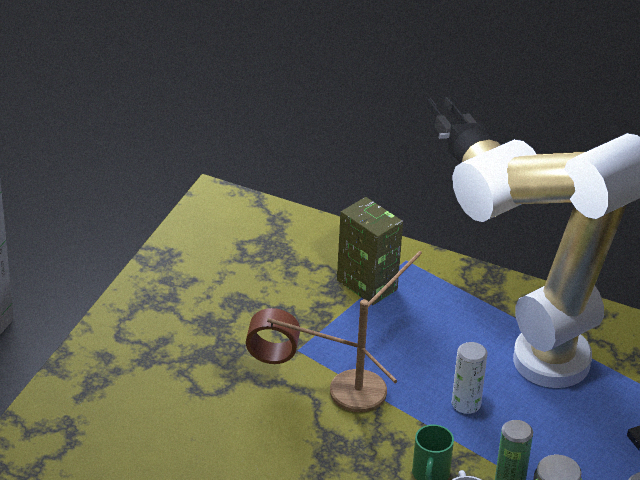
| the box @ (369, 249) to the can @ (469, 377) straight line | 1.1 feet |
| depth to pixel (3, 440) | 10.6 feet |
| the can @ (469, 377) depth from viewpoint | 10.7 feet |
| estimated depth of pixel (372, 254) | 11.4 feet |
